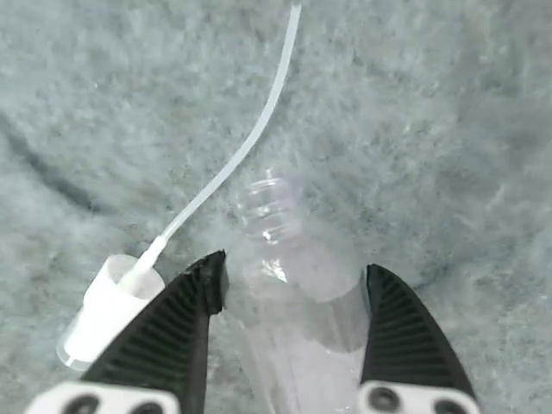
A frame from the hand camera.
Along the camera's viewing axis, the surface at [342, 149] is 15.0 centimetres out.
The distance from the camera to the surface at [530, 288] minus the distance to the surface at [297, 150] comes out to 2.5 centimetres.
The distance from the camera to the surface at [290, 64] comes out to 14.2 centimetres.
Along the camera's viewing axis, the surface at [381, 305] is 10.9 centimetres out.
Judging by eye, the surface at [510, 175] is 16.1 centimetres from the camera.
The actual distance between the surface at [342, 149] and the surface at [530, 288] is close to 10.8 centimetres.
From the viewpoint of this photo, the surface at [382, 97] is 14.8 centimetres away.
